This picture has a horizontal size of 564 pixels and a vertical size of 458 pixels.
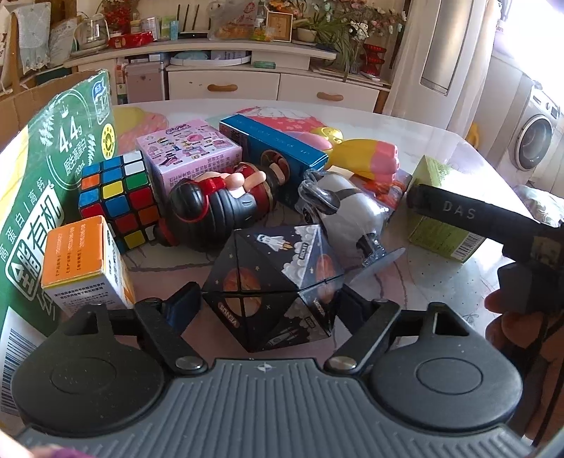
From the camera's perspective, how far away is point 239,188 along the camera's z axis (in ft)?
0.555

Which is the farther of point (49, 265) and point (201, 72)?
point (201, 72)

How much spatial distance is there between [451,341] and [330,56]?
126.7 centimetres

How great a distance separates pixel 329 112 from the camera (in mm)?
350

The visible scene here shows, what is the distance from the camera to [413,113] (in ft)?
3.599

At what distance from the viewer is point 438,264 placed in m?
0.192

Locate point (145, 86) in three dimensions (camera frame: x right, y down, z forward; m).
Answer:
(-0.586, -0.652, 1.016)

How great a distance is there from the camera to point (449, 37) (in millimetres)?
761

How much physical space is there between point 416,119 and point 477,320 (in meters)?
1.276

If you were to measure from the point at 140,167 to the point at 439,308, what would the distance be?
18.9 centimetres

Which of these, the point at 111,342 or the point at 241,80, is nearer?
the point at 111,342

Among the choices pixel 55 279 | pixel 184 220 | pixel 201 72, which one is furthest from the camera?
pixel 201 72

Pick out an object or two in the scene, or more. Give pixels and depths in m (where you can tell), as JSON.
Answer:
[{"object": "table", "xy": [441, 141], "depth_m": 0.354}, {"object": "green box", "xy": [441, 229]}]

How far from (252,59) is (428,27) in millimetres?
891

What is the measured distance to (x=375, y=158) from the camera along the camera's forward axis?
0.688 feet

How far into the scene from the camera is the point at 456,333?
0.066 metres

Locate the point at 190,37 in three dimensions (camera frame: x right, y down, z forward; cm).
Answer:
(-40.0, -95.5, 104.4)

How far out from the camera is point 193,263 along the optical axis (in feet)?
0.576
